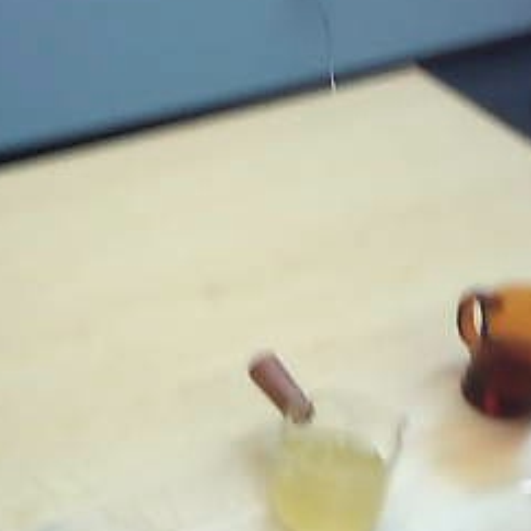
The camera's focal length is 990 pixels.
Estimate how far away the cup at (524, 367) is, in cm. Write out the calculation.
True size ≈ 7.7 cm
Opposite edges: (519, 283), (528, 415)
Size in pixels = √((528 - 519)² + (415 - 283)²) = 132 px
Depth = focal length · true size / size in pixels = 990 · 7.7 / 132 = 57.8 cm
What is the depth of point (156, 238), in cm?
69.1
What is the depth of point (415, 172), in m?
0.782
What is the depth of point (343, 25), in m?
2.367
